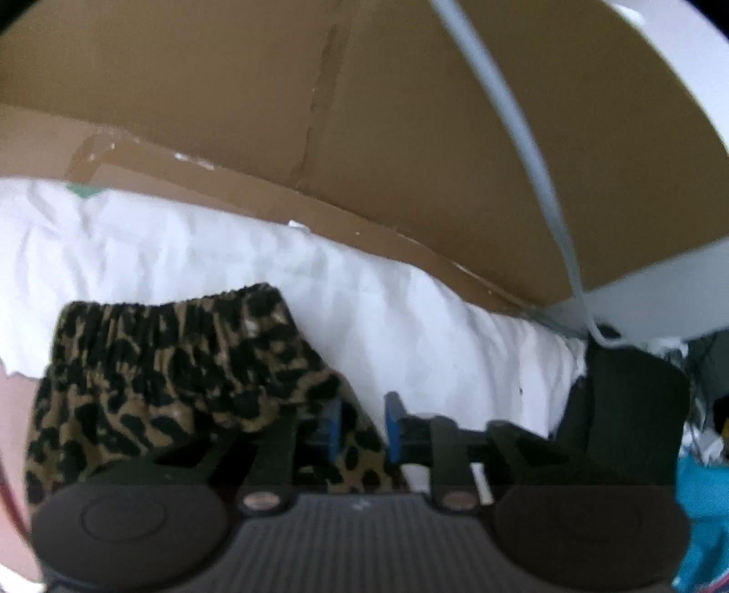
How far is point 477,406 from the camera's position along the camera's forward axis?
0.691ft

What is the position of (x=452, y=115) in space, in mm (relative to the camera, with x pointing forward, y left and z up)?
(153, -46, 109)

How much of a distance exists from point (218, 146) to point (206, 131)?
0.055 feet

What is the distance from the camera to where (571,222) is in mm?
178

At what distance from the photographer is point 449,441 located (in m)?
0.09

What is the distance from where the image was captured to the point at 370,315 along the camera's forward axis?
0.21 meters

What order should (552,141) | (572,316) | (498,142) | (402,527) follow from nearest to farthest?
(402,527), (552,141), (498,142), (572,316)

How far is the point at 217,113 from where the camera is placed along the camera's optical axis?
0.640 feet

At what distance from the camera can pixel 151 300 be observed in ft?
0.57

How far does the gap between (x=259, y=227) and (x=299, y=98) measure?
8.6 cm

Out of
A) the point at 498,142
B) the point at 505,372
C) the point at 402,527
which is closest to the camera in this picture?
the point at 402,527

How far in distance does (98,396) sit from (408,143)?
214mm

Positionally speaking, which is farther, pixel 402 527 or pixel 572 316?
pixel 572 316

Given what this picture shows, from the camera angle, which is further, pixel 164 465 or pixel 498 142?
pixel 498 142

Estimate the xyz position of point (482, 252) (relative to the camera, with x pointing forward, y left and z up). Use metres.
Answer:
(0.251, -0.092, 0.053)

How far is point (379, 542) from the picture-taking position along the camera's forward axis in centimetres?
4.8

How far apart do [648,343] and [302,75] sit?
1.265 ft

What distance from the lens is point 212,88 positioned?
17.4cm

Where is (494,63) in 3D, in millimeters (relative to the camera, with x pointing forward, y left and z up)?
(110, -57, 113)

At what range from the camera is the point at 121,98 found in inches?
7.36

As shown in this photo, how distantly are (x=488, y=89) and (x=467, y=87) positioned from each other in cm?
1.1

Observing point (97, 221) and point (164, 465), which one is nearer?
point (164, 465)
